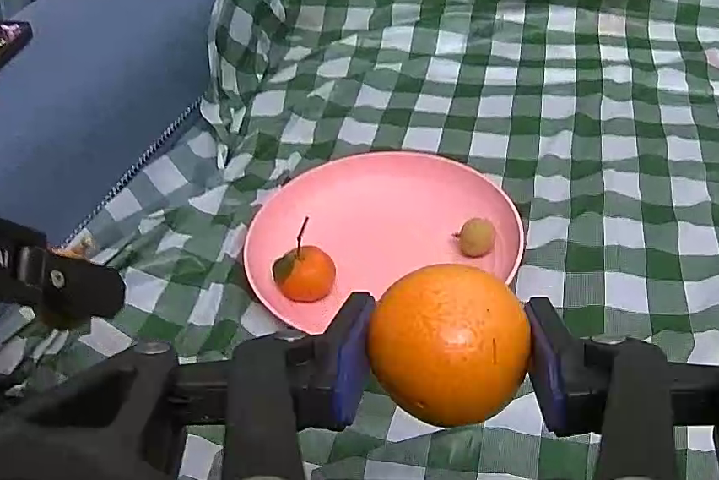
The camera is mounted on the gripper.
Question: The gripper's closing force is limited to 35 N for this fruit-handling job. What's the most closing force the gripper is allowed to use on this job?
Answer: The gripper may use at most 35 N of closing force.

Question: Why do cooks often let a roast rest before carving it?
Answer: Resting helps the meat keep its juices when it is cut.

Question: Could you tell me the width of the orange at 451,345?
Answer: around 3.3 cm

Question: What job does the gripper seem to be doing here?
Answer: Moving fruit with a plate

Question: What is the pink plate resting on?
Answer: The pink plate is on a green and white checkered cloth.

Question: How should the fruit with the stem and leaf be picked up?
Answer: Grip it gently around its body and avoid pulling on the stem or leaf.

